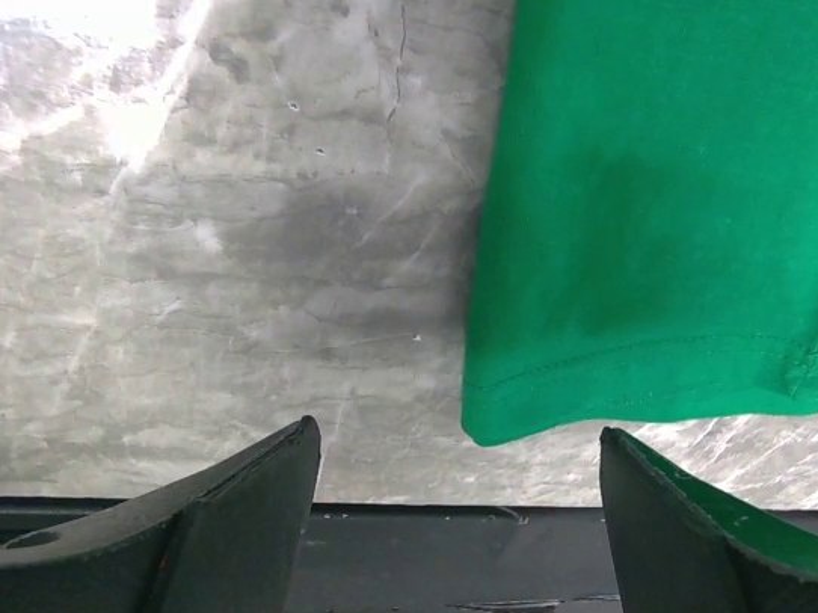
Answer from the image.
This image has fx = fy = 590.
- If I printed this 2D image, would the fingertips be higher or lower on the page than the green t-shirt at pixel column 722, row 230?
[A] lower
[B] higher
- A
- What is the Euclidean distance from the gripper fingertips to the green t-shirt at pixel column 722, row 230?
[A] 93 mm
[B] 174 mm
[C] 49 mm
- A
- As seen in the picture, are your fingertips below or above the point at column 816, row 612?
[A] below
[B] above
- B
